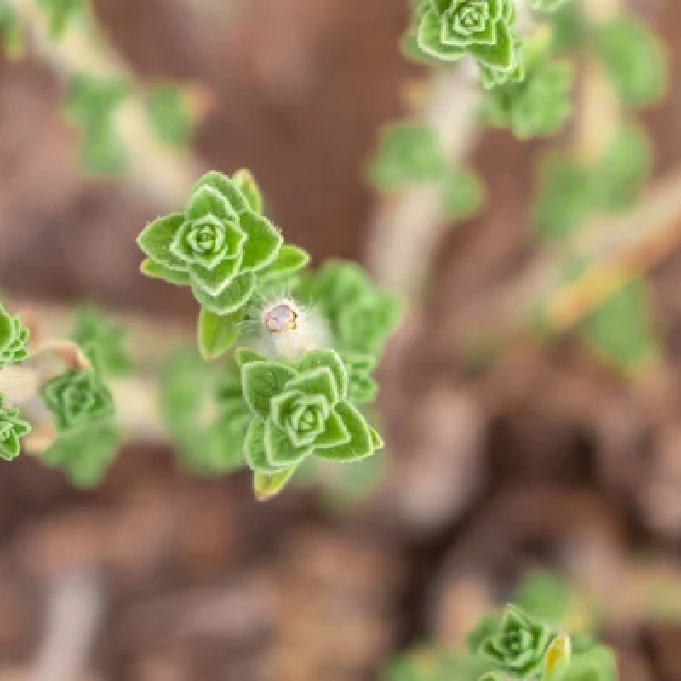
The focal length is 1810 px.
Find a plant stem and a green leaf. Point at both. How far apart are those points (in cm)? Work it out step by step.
Plant stem: at (424, 205), depth ≈ 13.4 cm
Green leaf: at (623, 327), depth ≈ 15.0 cm
Gap across the image ≈ 2.0 cm
Depth gap = 15.0 - 13.4 = 1.6 cm
Distance = √(gap across the image² + depth gap²) = √(2.0² + 1.6²) = 2.6 cm
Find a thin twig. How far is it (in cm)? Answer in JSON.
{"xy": [48, 317], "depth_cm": 13.3}
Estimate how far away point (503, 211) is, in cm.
16.6
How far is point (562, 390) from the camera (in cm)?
15.9
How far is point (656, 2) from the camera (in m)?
0.17
